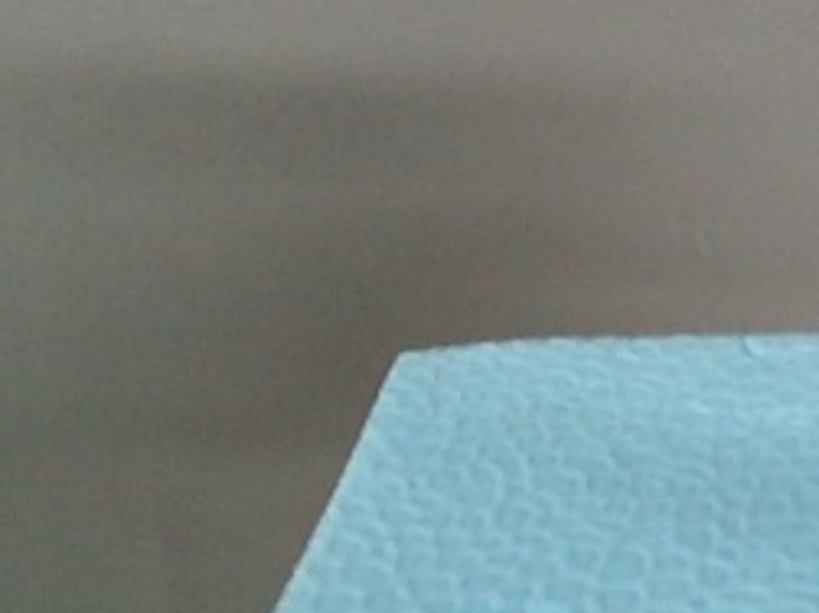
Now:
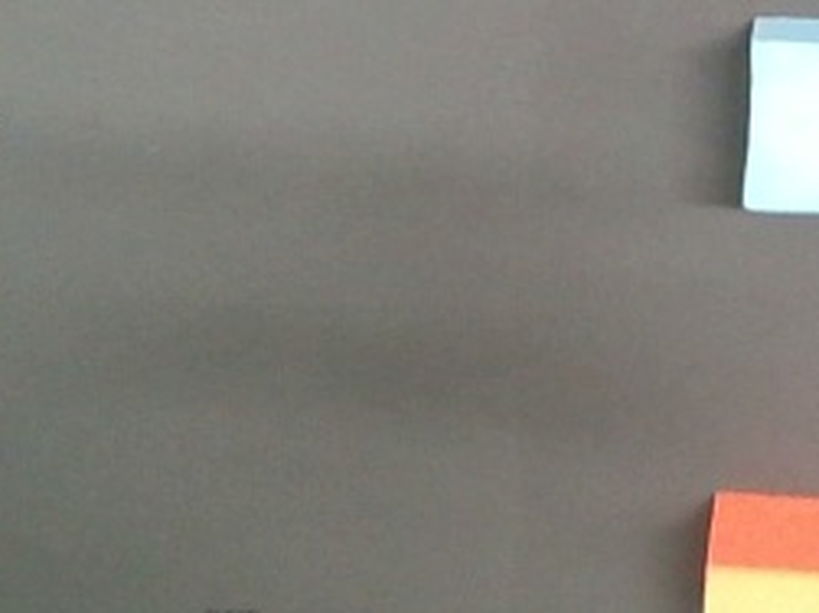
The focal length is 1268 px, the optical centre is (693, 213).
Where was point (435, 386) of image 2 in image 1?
[52, 499]
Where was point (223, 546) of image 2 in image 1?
out of view
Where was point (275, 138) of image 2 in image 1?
out of view
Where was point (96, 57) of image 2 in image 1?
out of view
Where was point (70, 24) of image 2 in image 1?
out of view
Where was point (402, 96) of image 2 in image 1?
out of view
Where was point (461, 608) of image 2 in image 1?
out of view
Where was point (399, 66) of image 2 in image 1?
out of view
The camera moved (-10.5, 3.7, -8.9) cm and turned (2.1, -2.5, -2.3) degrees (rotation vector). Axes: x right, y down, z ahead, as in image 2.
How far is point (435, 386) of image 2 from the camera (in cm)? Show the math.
Same point in image 1: (52, 499)
Lens distortion: small
Corrected for the turn = (52, 499) rotated by (-2.1, 2.5, 2.3) degrees = (103, 517)
Disparity in x = 103 − 435 = -332 px
Pixels from centre = 103 − 693 = -590 px
Depth = (focal length × move right − pixels from centre × move ahead) / disparity = (1268 × (-10.5) − (-590) × (-8.9)) / (-332) = (-13314 − 5251) / (-332) = -18565 / (-332) = 55.9 cm
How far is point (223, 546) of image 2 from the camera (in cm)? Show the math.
Same point in image 1: out of view, so can't triangulate
Depth by eye ≈ 58.4 cm
